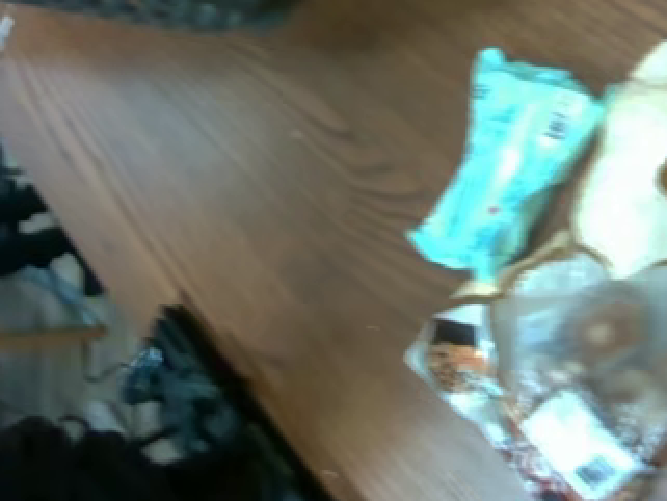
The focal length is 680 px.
[request] From where this photo was taken, how far away is the spot at (393, 50)? Answer in a sentence.
[reply] Relative to the camera, the spot at (393, 50) sits at a depth of 427 millimeters.
[request] At what distance from the camera does the spot at (337, 208) appear? Answer in a sentence.
[reply] The spot at (337, 208) appears at a camera distance of 458 millimeters.
[request] How far does the spot at (179, 252) lie from the point of view of this shot? Answer in a sentence.
[reply] Judging by eye, the spot at (179, 252) is 564 millimeters from the camera.
[request] So how far away from us is the spot at (439, 450) in this picture? Answer in a sentence.
[reply] Measured from the camera, the spot at (439, 450) is 410 millimeters away.
[request] Which one is more distant from the lens: the spot at (154, 302) or the spot at (557, 294)? Answer in a sentence.
[reply] Between the spot at (154, 302) and the spot at (557, 294), the more distant from the lens is the spot at (154, 302).
[request] How far would I have to move to get from the spot at (179, 252) to the spot at (439, 450) in a straight line? Answer in a sentence.
[reply] The straight-line distance between the spot at (179, 252) and the spot at (439, 450) is 271 millimeters.
